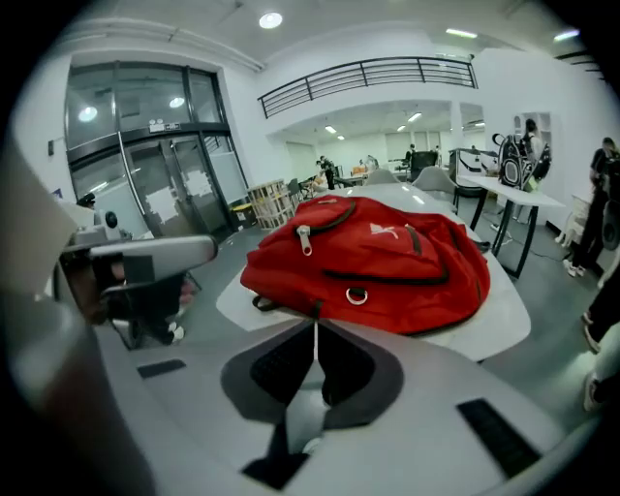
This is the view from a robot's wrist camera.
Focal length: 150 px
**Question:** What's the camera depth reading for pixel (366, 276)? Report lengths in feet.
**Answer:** 0.7 feet

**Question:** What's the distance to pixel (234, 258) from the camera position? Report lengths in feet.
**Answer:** 7.3 feet

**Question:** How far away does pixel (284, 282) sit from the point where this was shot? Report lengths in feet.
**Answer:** 0.7 feet

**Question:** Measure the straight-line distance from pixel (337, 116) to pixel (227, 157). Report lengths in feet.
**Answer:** 10.7 feet

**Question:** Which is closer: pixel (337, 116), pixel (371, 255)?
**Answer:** pixel (371, 255)

